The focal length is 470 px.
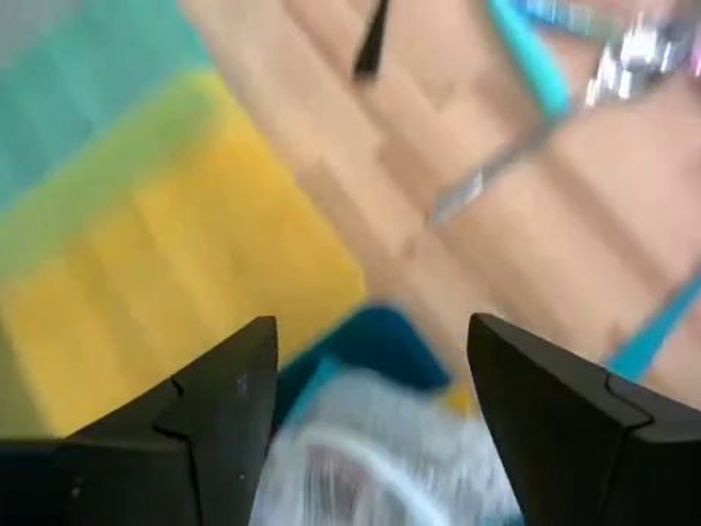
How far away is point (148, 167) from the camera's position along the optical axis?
348 mm

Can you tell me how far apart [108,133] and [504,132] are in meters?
0.274

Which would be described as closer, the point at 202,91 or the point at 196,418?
the point at 196,418

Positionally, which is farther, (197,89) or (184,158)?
(184,158)

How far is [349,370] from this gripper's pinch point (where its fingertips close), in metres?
0.195

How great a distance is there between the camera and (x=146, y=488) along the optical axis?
47 millimetres

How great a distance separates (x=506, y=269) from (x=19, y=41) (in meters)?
0.456

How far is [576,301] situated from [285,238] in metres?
0.209

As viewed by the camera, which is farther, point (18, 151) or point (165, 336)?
point (18, 151)

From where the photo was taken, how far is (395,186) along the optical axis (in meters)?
0.364

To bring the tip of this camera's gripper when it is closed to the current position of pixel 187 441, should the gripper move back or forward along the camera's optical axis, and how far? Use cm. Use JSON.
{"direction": "back", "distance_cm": 5.3}

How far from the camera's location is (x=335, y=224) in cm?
36.6

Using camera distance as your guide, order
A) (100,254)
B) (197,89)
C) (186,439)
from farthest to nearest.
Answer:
(100,254) → (197,89) → (186,439)

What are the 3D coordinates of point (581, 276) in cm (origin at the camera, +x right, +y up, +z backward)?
(16.3, -1.0, -33.8)

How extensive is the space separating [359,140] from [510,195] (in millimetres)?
120

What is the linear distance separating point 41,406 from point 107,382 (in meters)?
0.053

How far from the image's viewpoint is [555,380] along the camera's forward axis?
0.073 m

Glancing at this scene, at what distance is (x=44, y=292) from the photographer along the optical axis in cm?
35.6

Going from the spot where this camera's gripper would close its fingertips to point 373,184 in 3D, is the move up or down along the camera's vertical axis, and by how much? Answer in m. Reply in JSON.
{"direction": "up", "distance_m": 0.079}

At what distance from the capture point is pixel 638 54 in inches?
13.28

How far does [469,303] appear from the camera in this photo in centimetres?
34.6

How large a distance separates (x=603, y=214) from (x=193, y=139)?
0.302 meters

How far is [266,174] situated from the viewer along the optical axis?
34.7cm

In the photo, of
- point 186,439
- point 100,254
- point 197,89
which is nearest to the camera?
point 186,439

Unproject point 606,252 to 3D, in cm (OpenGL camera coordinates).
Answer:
(18.0, 0.8, -33.8)

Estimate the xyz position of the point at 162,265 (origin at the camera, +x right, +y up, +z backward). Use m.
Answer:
(-0.139, -0.002, -0.348)

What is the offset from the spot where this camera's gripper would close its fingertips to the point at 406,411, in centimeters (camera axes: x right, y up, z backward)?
(2.3, -6.1, -14.7)
